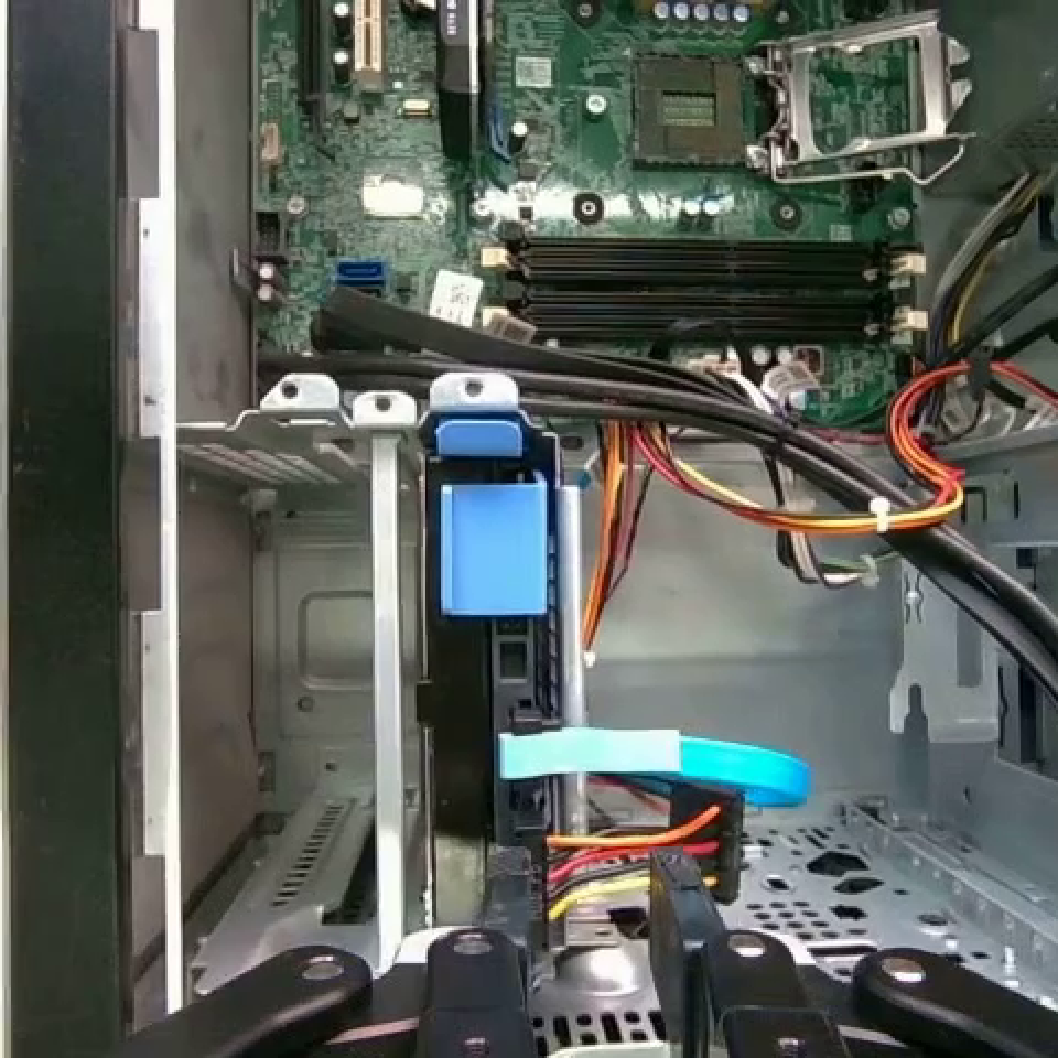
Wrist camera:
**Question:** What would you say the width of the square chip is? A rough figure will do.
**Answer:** 4 centimetres

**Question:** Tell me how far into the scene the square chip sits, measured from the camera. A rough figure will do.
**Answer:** 32 centimetres

